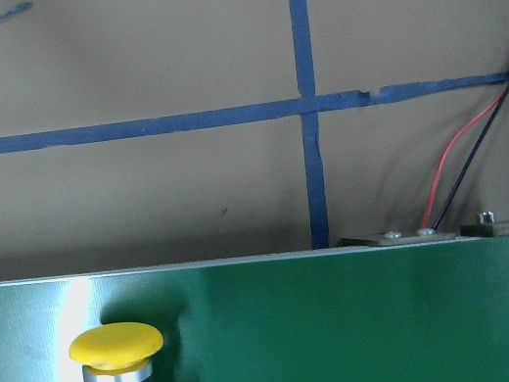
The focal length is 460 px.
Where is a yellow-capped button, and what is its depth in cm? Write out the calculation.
Position in the image: (113, 347)
Endpoints: (69, 349), (161, 344)
Span in the image = √((161 − 69)² + (349 − 344)²) = 92 px
True span ≈ 4.0 cm
Depth = focal length × true span ÷ span in the image = 460 × 4.0 ÷ 92 = 20.0 cm
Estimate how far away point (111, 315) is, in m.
0.215
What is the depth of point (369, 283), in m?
0.202
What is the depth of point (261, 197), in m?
0.276
